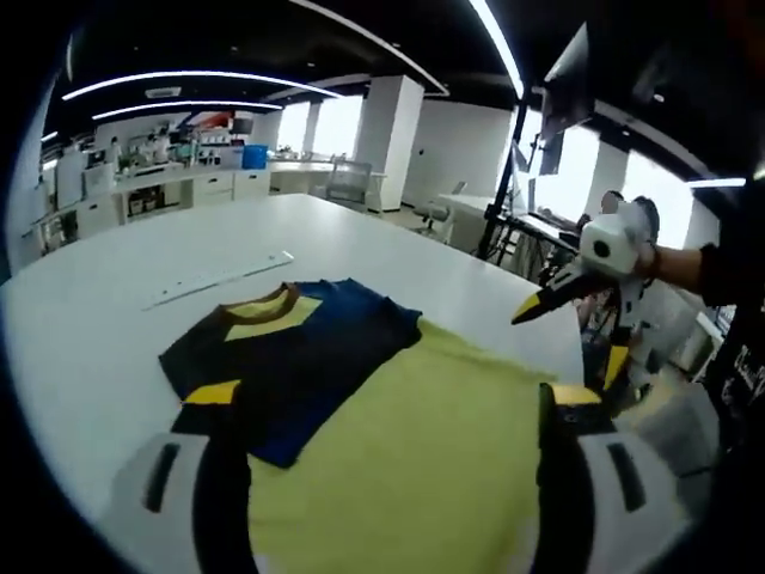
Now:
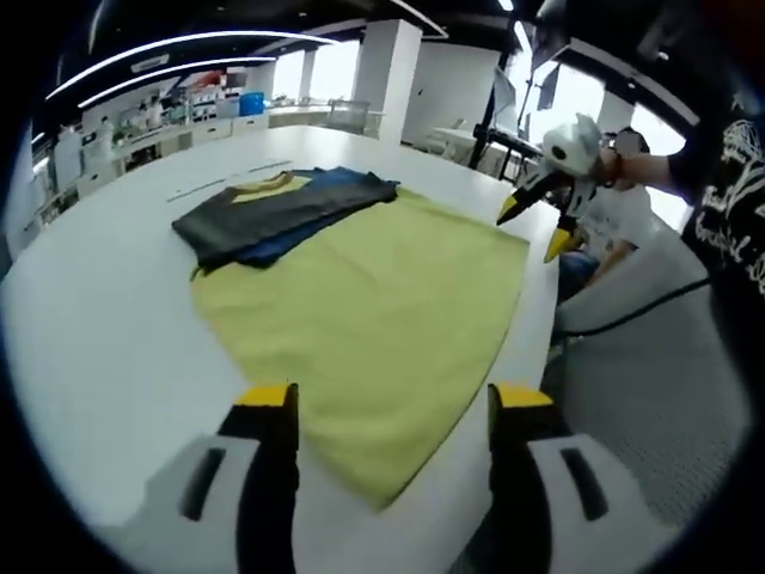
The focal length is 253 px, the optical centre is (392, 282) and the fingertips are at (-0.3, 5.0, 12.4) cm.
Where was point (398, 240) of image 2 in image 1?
[428, 417]
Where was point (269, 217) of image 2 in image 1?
[274, 377]
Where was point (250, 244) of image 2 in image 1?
[260, 429]
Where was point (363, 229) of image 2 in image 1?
[389, 396]
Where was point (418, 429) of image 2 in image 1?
out of view
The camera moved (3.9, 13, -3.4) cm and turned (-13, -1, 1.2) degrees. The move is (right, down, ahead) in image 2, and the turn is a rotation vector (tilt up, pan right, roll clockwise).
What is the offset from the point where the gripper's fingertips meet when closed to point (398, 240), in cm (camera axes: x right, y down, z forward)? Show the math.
Same point in image 1: (428, 417)
Lens distortion: too large to triangulate
Depth by eye ≈ 29.0 cm
Right of the camera = (x - centre x) · depth / focal length = (398 - 392) · 29.0 / 253 = 0.7 cm
Down from the camera = (y - centre y) · depth / focal length = (240 - 282) · 29.0 / 253 = -4.8 cm
Offset = (right, down, depth) - fingertips = (0.7, -4.8, 29.0) - (-0.3, 5.0, 12.4) = (1.0, -9.8, 16.6) cm
Between the fingers? no
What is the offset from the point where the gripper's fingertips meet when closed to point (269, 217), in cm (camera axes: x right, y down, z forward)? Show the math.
Same point in image 1: (274, 377)
Lens distortion: too large to triangulate
Depth by eye ≈ 28.6 cm
Right of the camera ≈ -15.6 cm
Down from the camera ≈ -8.3 cm
Offset = (right, down, depth) - fingertips = (-15.6, -8.3, 28.6) - (-0.3, 5.0, 12.4) = (-15.3, -13.3, 16.2) cm
Between the fingers? no
